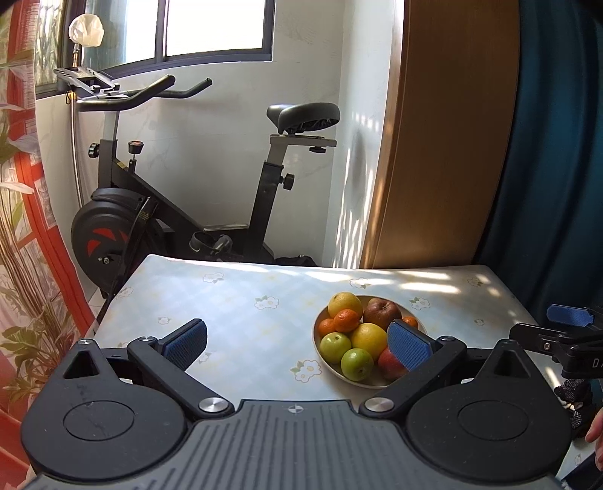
Camera-to-spot at <308, 355> range?
A) 22.0 centimeters
B) 42.4 centimeters
Answer: B)
quick check: the spot at <538, 267> or the spot at <175, 375> closer to cam?
A) the spot at <538, 267>
B) the spot at <175, 375>
Answer: B)
Say the depth of the spot at <164, 363>.
A) 16.4 centimeters
B) 7.7 centimeters
Answer: B)
From where this photo was taken, how far away is the spot at <531, 175>?
A) 15.7 centimeters
B) 49.4 centimeters
C) 87.7 centimeters
D) 27.8 centimeters
Answer: B)
nearer the camera? the spot at <185, 252> or the spot at <366, 169>
A) the spot at <366, 169>
B) the spot at <185, 252>
Answer: A)
The spot at <366, 169> to the spot at <538, 267>, how far?
A) 25.0 centimeters
B) 53.2 centimeters
C) 241.6 centimeters
D) 113.4 centimeters
Answer: B)
